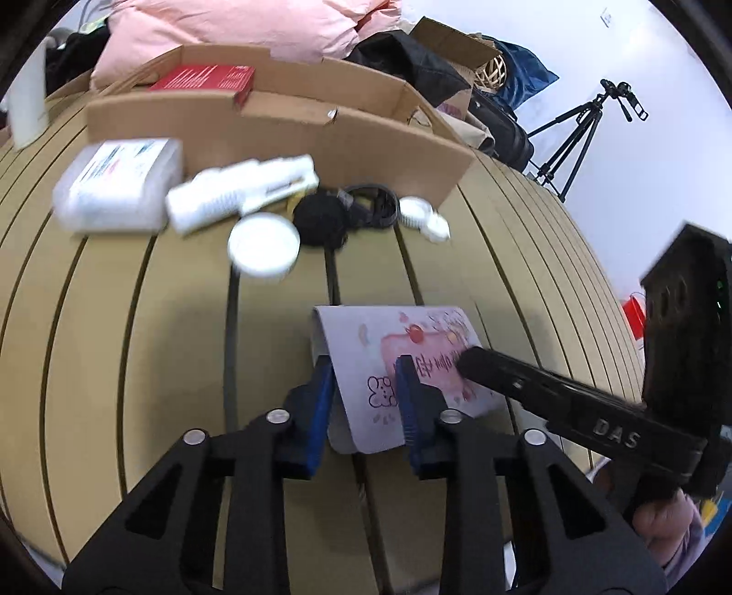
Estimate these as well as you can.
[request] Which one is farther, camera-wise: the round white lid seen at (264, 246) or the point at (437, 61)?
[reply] The point at (437, 61).
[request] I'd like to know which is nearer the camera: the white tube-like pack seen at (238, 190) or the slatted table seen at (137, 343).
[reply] The slatted table.
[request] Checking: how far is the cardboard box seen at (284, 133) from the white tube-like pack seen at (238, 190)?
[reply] 0.055 m.
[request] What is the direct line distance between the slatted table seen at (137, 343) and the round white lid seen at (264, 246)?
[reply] 0.086 m.
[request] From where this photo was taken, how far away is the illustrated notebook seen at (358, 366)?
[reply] 0.115 m.
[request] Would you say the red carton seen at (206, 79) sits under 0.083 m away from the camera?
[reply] No.
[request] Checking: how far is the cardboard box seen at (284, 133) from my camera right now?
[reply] 0.162 m.
